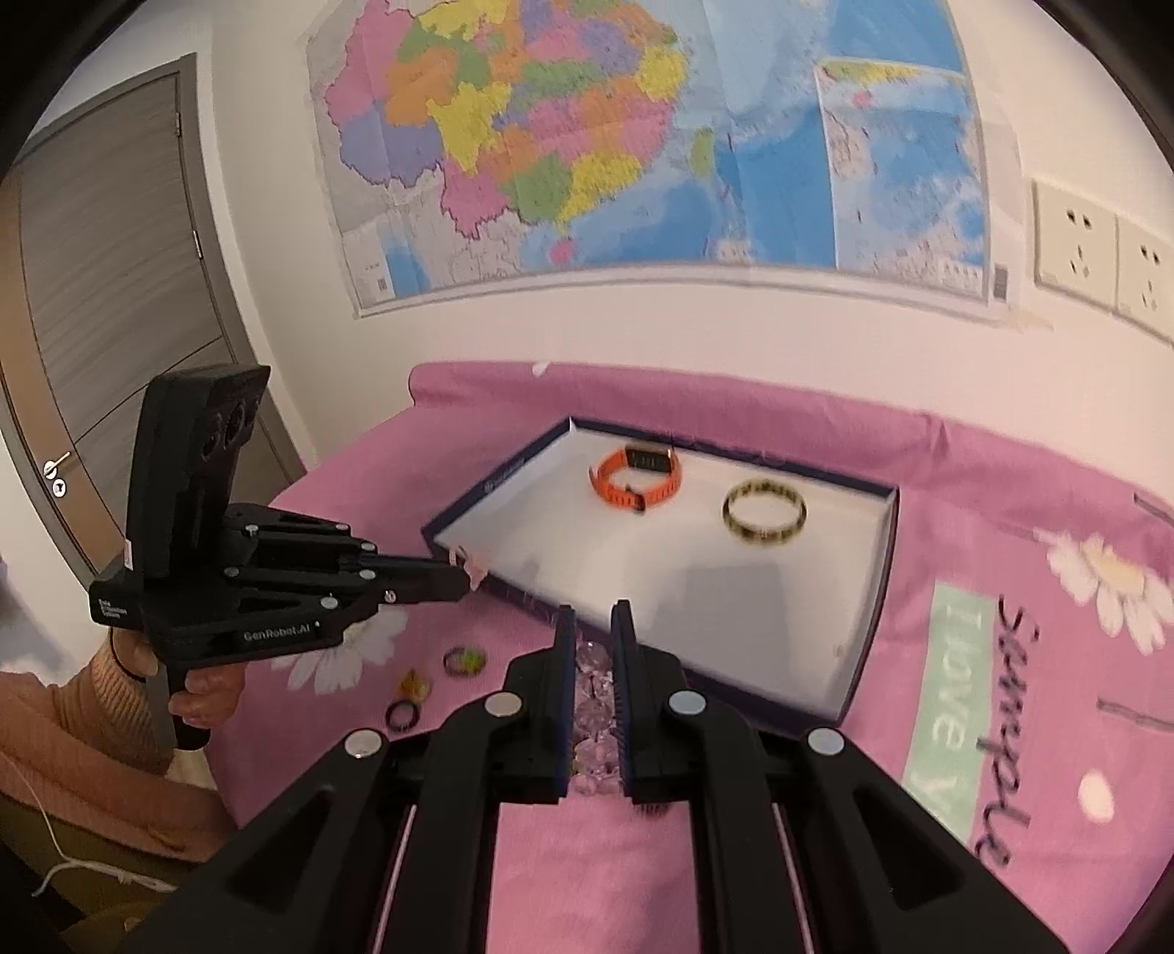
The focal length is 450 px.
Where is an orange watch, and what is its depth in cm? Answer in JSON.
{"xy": [650, 459], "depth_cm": 36.8}
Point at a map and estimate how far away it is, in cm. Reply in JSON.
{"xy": [495, 140], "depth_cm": 36.9}
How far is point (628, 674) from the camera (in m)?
0.09
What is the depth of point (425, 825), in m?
0.05
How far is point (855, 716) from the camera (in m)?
0.18
